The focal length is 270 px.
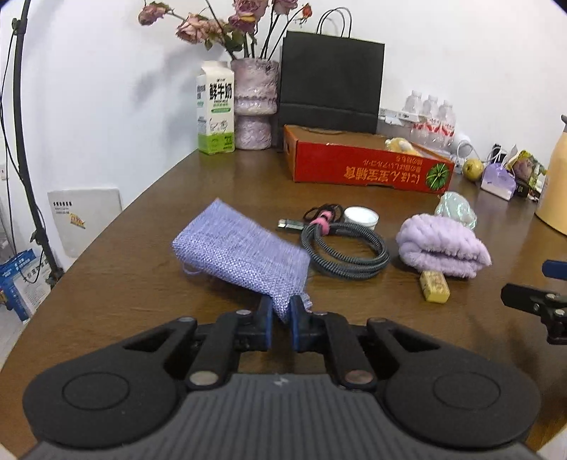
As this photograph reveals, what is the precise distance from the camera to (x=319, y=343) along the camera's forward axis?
9.6 cm

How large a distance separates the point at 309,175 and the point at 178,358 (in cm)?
40.5

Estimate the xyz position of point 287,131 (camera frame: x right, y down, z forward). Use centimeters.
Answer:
(0.8, -20.8, 53.3)

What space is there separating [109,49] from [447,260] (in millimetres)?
1039

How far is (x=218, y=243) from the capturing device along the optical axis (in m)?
0.18

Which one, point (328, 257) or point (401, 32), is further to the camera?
point (401, 32)

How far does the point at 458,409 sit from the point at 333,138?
662 millimetres

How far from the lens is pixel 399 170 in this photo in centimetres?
45.0

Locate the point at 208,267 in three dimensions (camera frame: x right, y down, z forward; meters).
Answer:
(-0.050, 0.025, 0.169)

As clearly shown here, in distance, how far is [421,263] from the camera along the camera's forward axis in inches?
8.94

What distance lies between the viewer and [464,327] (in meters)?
0.18

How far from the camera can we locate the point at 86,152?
29.64 inches

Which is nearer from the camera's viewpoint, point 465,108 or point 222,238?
point 222,238

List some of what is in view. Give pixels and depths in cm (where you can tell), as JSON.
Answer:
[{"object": "yellow jug", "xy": [555, 184]}, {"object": "lilac woven pouch", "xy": [240, 251], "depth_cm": 17.8}, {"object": "milk carton", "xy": [215, 109], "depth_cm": 57.1}, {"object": "coiled grey cable", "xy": [345, 247]}, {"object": "brown table", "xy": [141, 269], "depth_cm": 22.2}, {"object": "white lid", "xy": [361, 216], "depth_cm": 31.0}]

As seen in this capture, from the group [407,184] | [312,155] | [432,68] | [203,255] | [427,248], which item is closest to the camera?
[203,255]

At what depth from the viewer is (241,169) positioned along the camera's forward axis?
0.51 m

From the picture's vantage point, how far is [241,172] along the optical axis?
1.603 feet

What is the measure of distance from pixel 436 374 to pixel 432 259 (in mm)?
201
